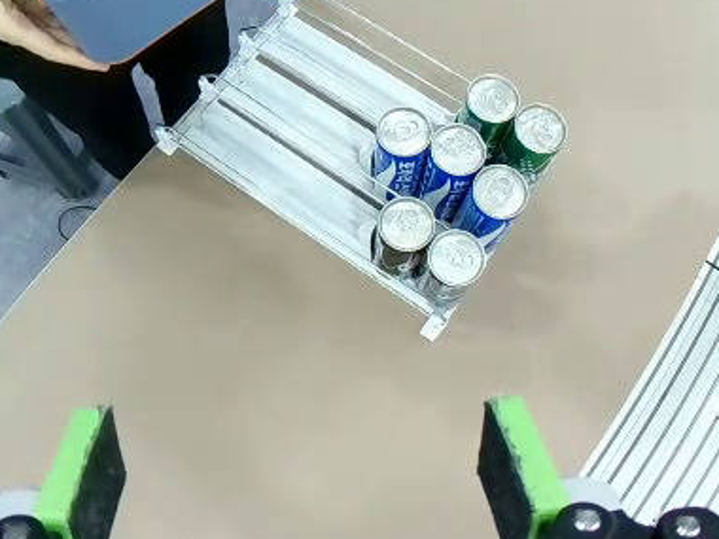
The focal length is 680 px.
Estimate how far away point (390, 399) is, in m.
0.672
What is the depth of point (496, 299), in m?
0.699
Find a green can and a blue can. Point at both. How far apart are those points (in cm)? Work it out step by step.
Green can: at (532, 142), depth: about 60.3 cm
Blue can: at (456, 146), depth: about 60.5 cm
Difference in the image plane: about 7.3 cm
Depth difference = 60.5 - 60.3 = 0.2 cm
Distance = sqrt(difference in the image plane^2 + depth difference^2) = sqrt(7.3^2 + 0.2^2) = 7.3 cm
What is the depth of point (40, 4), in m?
0.518
